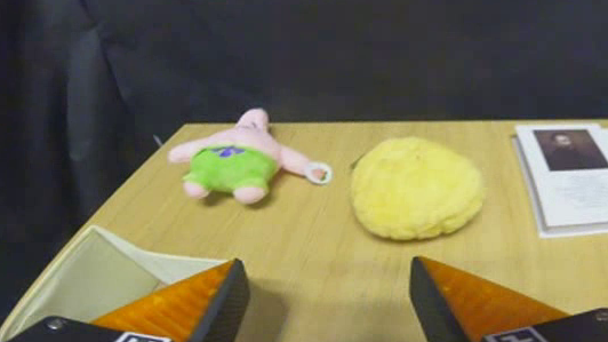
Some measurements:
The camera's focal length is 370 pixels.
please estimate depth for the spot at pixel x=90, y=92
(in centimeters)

Approx. 80.4 cm

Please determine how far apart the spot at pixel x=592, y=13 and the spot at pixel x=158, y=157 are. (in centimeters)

Approx. 83.2 cm

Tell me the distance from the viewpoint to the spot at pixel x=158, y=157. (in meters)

Approx. 0.674 m

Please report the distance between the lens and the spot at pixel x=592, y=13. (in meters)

Approx. 0.424 m

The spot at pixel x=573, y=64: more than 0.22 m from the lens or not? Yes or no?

Yes

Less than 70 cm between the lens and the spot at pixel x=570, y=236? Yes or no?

Yes

